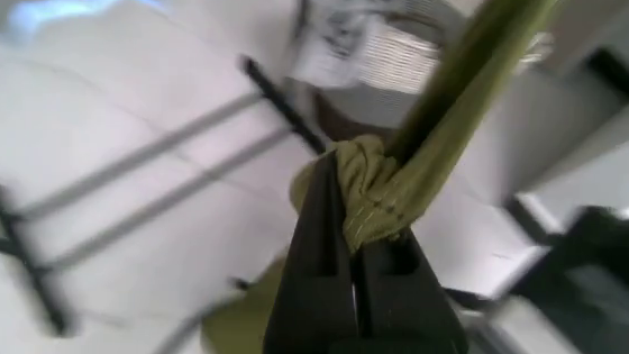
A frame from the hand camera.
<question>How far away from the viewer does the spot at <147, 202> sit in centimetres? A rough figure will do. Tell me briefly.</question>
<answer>It's about 89 cm away.</answer>
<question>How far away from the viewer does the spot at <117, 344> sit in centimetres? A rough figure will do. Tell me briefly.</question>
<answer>It's about 75 cm away.</answer>
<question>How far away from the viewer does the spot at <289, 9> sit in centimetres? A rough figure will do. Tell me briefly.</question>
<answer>It's about 124 cm away.</answer>
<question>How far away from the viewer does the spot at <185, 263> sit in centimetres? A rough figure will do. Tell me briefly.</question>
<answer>It's about 84 cm away.</answer>
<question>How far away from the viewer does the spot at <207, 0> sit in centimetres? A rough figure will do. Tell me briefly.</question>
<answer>It's about 120 cm away.</answer>
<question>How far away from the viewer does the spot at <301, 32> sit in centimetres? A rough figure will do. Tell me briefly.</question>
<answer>It's about 73 cm away.</answer>
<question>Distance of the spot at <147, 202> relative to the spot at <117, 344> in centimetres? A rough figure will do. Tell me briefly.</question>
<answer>Approximately 32 cm.</answer>
